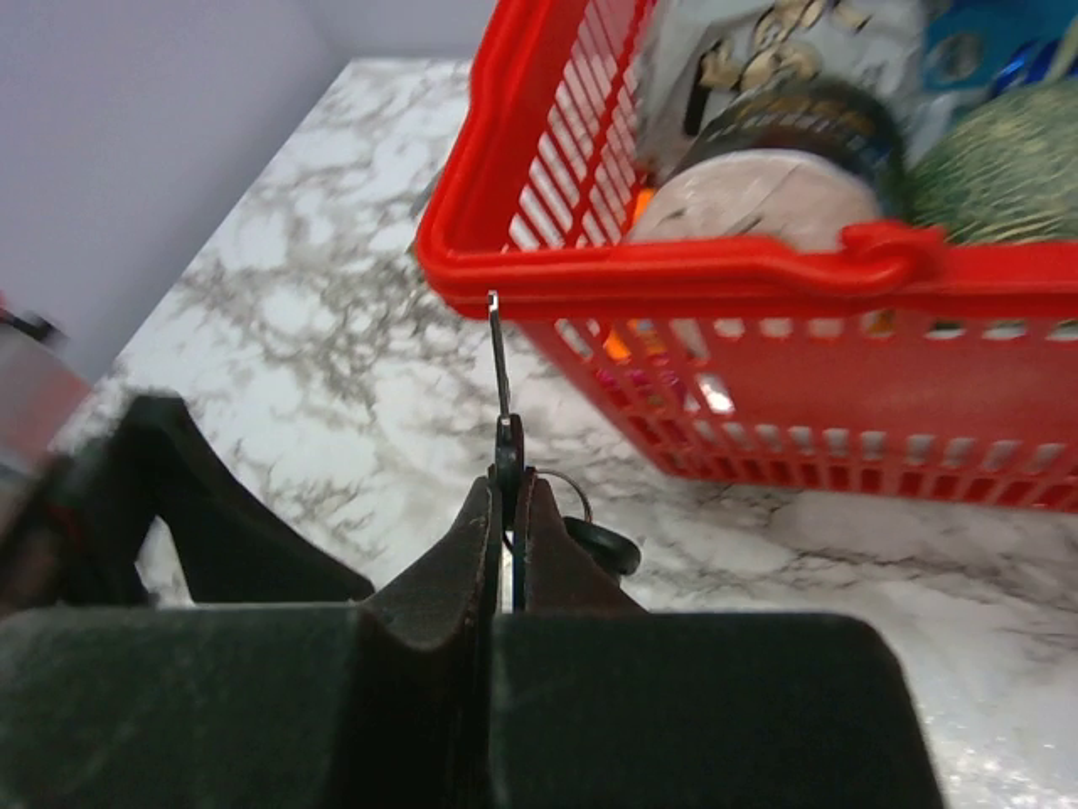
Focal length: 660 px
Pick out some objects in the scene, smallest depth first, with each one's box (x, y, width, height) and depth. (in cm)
red plastic basket: [418, 0, 660, 512]; 22.2 cm
green round object: [911, 79, 167, 165]; 26.0 cm
clear plastic package: [637, 0, 289, 184]; 32.0 cm
blue package: [989, 40, 89, 58]; 33.1 cm
blue package: [923, 0, 155, 93]; 35.0 cm

